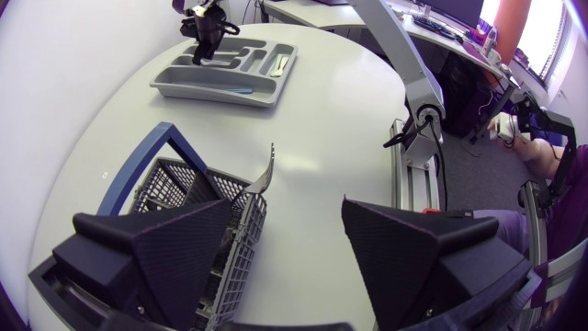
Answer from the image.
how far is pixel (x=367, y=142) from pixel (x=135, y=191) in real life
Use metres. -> 0.418
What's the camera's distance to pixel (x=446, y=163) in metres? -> 1.202
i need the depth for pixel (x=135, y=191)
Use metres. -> 0.216
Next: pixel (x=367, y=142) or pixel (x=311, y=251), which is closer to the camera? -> pixel (x=311, y=251)
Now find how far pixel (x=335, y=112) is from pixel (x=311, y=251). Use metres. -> 0.304
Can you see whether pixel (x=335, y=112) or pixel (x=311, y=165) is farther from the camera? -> pixel (x=335, y=112)
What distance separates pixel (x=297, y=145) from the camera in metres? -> 0.406
